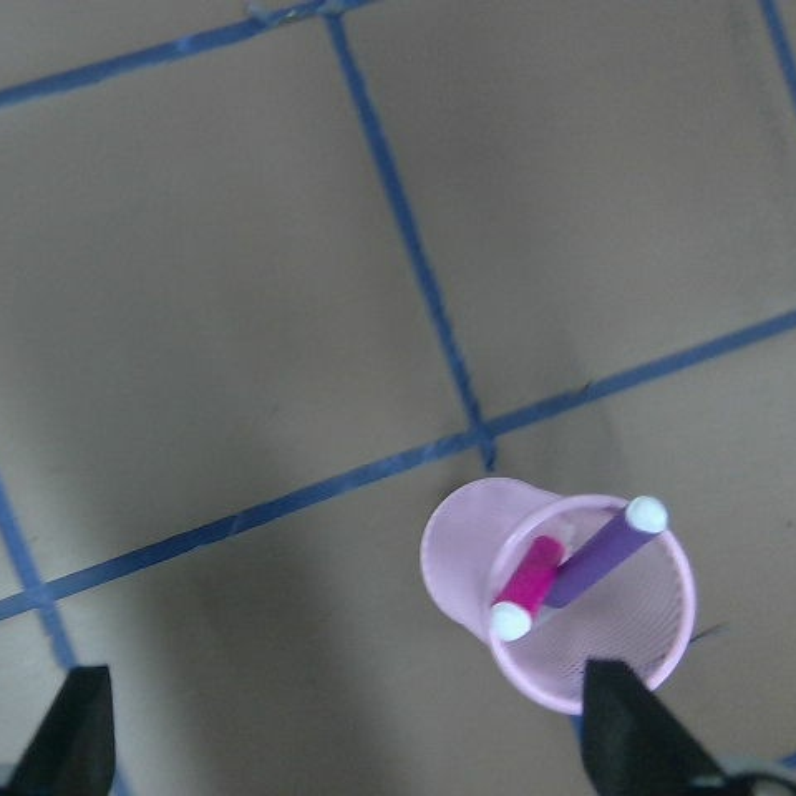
Is the fingertip distance to the purple pen shorter than 78 mm? Write 1 for yes and 0 for no.
0

